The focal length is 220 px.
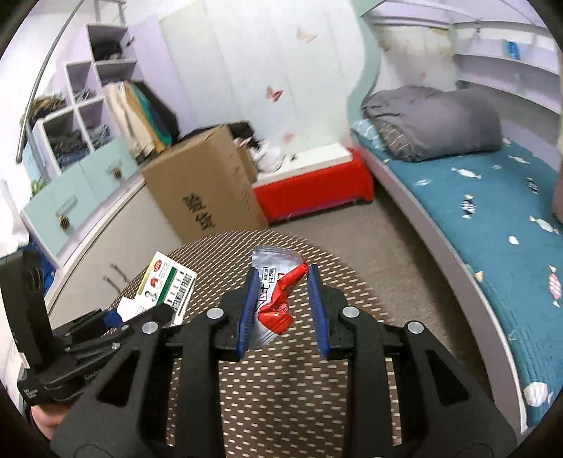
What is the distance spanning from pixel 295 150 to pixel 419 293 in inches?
51.11

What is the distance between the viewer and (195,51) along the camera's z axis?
113.0 centimetres

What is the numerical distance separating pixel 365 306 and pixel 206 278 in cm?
26.4

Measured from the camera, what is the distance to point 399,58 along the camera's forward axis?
1137 mm

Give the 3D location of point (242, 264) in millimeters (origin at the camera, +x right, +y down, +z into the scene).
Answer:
(-68, 79, 358)

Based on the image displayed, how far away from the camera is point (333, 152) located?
1.443 m

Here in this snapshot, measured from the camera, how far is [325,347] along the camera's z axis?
0.063 metres

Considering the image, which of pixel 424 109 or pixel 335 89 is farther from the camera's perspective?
pixel 335 89

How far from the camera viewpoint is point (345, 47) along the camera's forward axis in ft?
3.753

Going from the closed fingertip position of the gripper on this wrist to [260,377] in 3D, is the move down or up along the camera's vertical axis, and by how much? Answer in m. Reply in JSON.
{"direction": "down", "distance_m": 0.144}

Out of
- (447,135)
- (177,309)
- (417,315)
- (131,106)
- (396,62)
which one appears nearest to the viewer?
(177,309)

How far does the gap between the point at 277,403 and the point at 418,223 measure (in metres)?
0.873

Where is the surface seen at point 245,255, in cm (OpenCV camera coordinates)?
(-6.6, 6.8, 37.4)

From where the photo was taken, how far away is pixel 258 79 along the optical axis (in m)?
1.306

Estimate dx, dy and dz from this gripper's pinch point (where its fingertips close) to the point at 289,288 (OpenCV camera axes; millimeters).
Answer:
(2, 2, -15)

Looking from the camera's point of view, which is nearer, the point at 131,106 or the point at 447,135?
the point at 447,135

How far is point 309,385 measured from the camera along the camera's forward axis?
17.5 centimetres

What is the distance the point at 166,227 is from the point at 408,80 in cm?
199.3

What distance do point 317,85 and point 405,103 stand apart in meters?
0.626

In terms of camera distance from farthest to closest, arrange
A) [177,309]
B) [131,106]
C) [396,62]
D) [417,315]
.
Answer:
[396,62]
[131,106]
[417,315]
[177,309]

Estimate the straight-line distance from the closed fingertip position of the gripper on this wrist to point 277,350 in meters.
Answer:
0.151

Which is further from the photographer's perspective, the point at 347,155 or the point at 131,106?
the point at 347,155

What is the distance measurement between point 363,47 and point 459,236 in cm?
141.1

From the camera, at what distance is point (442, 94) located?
938 millimetres

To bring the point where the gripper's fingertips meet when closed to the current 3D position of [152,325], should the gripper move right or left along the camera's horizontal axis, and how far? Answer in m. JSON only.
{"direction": "left", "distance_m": 0.051}

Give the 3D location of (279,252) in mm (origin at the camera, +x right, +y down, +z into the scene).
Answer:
(-2, 20, 122)

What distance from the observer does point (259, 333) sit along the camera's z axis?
9.7 centimetres
